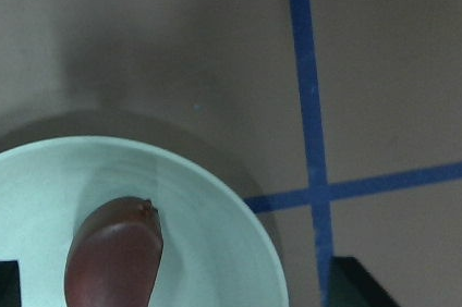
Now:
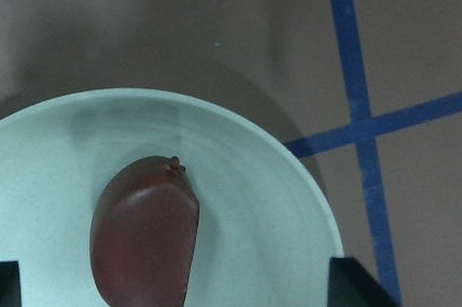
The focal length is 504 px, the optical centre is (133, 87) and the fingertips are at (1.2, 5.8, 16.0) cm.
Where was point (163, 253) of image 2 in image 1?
[128, 282]
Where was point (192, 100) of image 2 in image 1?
[167, 155]
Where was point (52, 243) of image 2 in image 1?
[34, 262]
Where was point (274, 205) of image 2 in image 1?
[232, 251]
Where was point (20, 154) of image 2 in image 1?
[16, 181]
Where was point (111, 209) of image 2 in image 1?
[88, 238]
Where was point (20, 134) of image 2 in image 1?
[18, 165]
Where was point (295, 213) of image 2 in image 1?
[249, 261]
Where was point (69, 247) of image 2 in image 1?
[48, 268]
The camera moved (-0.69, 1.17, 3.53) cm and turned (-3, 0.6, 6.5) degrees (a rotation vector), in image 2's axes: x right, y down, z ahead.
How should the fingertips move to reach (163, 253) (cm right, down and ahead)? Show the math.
In image 1: (128, 282)
Lens distortion: small
With the camera's turn undone = (128, 282) rotated by (3, -0.6, -6.5) degrees = (143, 252)
Parallax in x = 143 - 163 = -20 px
Pixels from centre = 143 - 133 = 10 px
Depth = (focal length * move right - pixels from centre * move ahead) / parallax = (504 * (-0.69) - 10 * 3.53) / (-20) = (-347.76 - 35.3) / (-20) = -383.06 / (-20) = 19.2 cm
Right of the camera = (x - centre x) * depth / focal length = (163 - 133) * 19.2 / 504 = 1.1 cm
Down from the camera = (y - centre y) * depth / focal length = (253 - 87) * 19.2 / 504 = 6.3 cm
Offset = (right, down, depth) - fingertips = (1.1, 6.3, 19.2) - (1.2, 5.8, 16.0) = (-0.1, 0.5, 3.2) cm
If I closed now, would that point be between the fingertips? no
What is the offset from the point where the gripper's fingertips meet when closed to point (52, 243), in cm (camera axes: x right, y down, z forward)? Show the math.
In image 1: (34, 262)
Lens distortion: small
With the camera's turn undone = (34, 262) rotated by (3, -0.6, -6.5) degrees = (49, 243)
Parallax in x = 49 - 52 = -3 px, too small to triangulate
Depth by eye ~ 23.5 cm
Right of the camera = (x - centre x) * depth / focal length = (52 - 133) * 23.5 / 504 = -3.8 cm
Down from the camera = (y - centre y) * depth / focal length = (243 - 87) * 23.5 / 504 = 7.3 cm
Offset = (right, down, depth) - fingertips = (-3.8, 7.3, 23.5) - (1.2, 5.8, 16.0) = (-5.0, 1.5, 7.5) cm
If I closed now, would that point be between the fingertips? no
